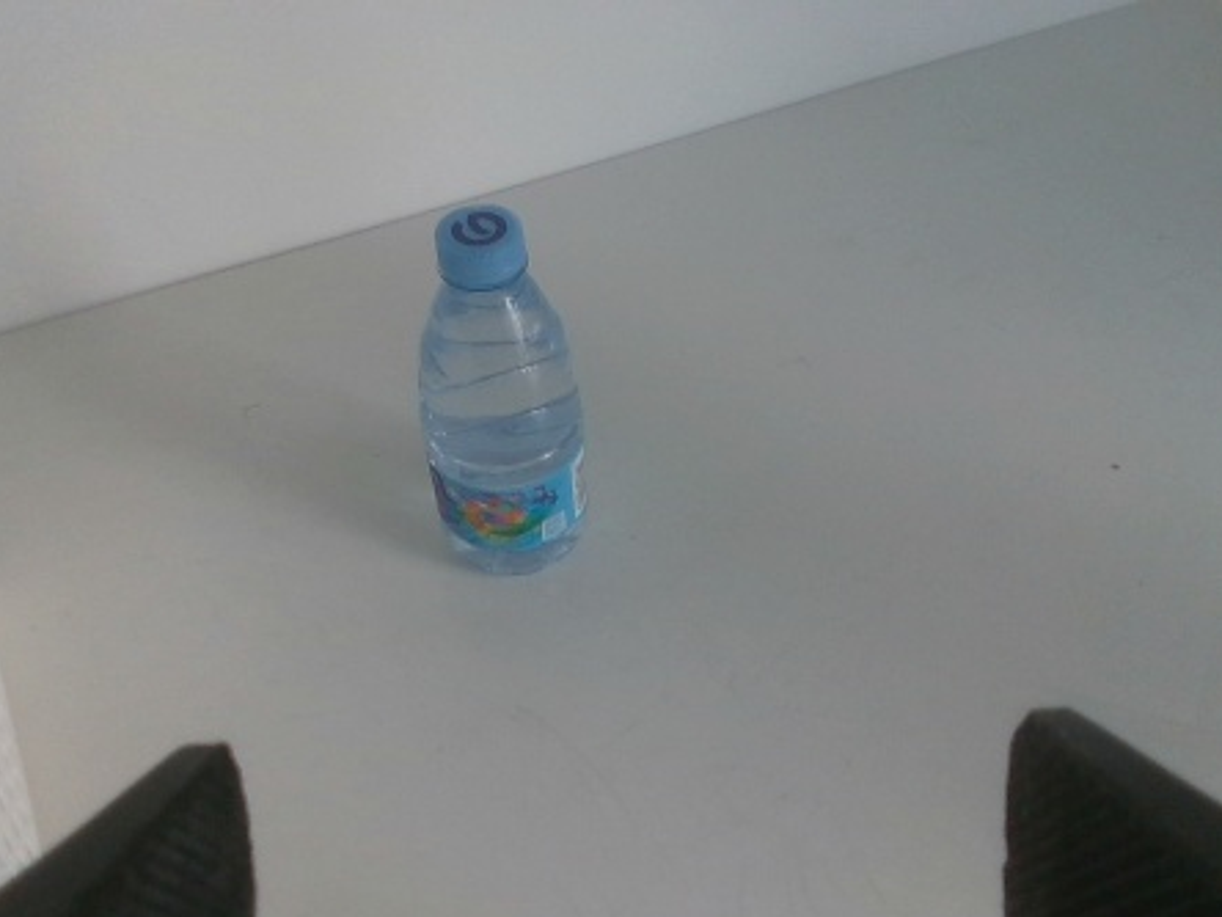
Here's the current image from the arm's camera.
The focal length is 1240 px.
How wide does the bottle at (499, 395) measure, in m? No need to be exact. 0.06 m
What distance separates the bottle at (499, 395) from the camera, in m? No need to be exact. 0.46 m
